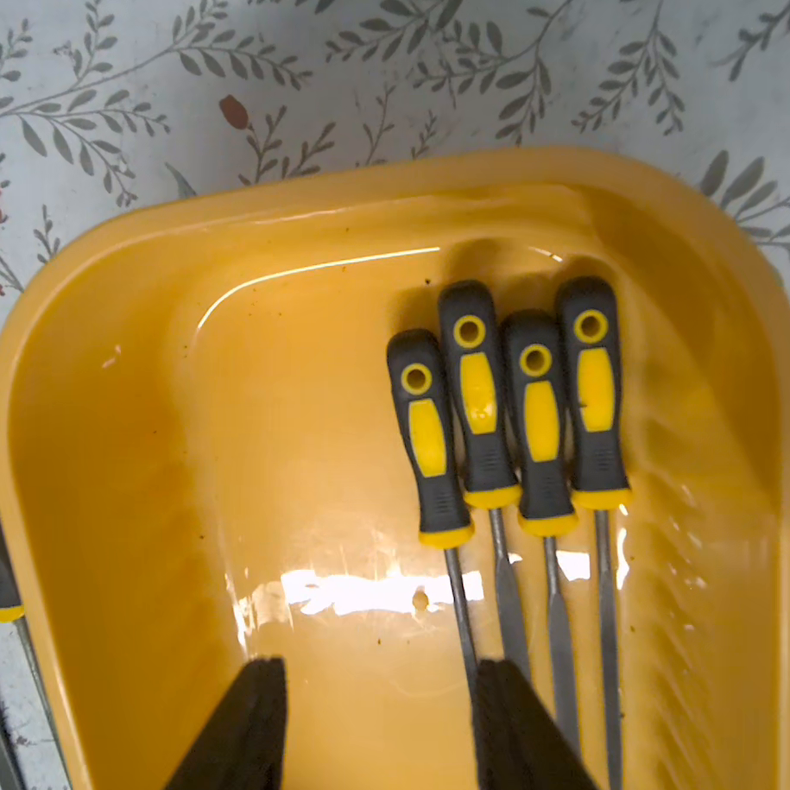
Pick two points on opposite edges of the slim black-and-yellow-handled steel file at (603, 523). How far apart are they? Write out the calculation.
Real span ≈ 15.8 cm
Endpoints: (585, 277), (623, 771)
Apparent span = sqrt((623 - 585)^2 + (771 - 277)^2) = 495 px
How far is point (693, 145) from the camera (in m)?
0.159
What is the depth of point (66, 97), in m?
0.175
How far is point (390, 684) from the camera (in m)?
0.201
